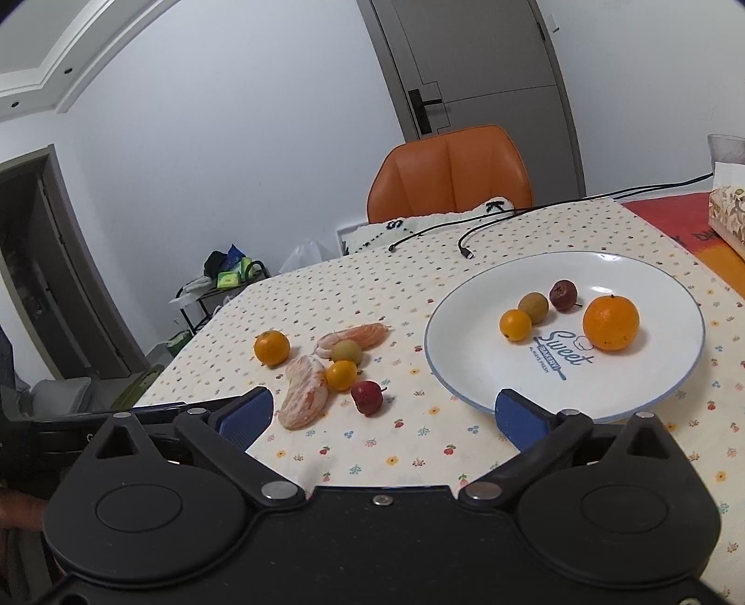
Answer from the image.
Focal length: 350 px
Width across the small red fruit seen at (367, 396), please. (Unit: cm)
About 2.2cm.
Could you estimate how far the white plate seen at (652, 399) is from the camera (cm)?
Approximately 12.9cm.
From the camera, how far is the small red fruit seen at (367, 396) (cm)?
24.4cm.
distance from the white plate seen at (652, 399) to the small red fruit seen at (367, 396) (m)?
I get 0.185m.
